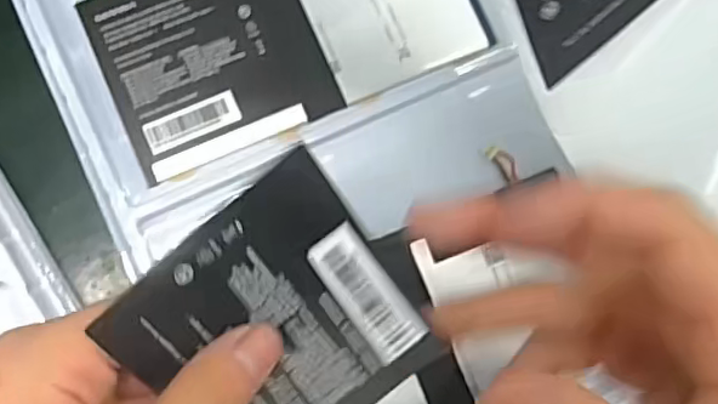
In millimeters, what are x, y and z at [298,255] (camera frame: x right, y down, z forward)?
(-18, 16, 208)

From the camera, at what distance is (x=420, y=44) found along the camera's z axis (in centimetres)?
33.1

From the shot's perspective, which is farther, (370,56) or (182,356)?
(370,56)

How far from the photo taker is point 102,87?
30.0 centimetres

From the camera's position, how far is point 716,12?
26.0 cm

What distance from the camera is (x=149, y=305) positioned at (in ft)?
0.616

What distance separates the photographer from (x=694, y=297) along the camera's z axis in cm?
19.7

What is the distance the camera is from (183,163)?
304 mm

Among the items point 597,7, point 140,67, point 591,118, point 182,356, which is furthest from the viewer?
point 140,67

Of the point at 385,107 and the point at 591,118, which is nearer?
the point at 591,118

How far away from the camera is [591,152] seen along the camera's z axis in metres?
0.261

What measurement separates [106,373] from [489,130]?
0.694 ft

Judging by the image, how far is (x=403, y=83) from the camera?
0.327 meters

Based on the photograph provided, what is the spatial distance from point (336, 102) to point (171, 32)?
3.25 inches

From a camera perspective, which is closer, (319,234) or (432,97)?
(319,234)

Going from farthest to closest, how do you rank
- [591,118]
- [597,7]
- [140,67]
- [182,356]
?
[140,67]
[591,118]
[597,7]
[182,356]

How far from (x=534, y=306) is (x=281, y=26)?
0.167 metres

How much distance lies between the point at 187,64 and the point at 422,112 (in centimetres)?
11.1

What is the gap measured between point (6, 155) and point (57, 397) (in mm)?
168

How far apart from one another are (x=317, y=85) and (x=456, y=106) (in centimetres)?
6.4

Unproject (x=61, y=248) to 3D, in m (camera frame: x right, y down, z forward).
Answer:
(-0.134, 0.021, 0.297)

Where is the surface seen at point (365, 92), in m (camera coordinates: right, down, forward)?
(0.002, -0.050, 0.325)

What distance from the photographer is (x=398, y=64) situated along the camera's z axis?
0.328 m
